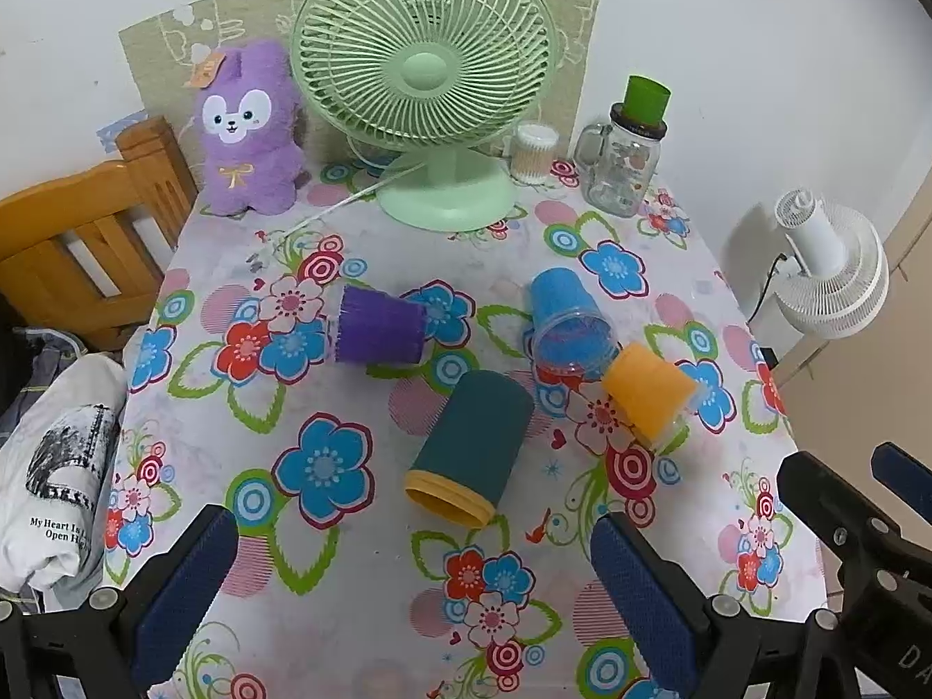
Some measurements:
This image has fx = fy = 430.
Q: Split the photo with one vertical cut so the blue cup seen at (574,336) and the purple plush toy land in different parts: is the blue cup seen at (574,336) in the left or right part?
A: right
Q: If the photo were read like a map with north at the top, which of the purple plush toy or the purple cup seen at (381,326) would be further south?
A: the purple cup
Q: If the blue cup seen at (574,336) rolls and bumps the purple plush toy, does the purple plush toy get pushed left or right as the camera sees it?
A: left
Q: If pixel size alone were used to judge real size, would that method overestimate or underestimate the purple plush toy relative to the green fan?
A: underestimate
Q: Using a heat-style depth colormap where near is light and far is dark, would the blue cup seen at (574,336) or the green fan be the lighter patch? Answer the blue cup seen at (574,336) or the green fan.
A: the green fan
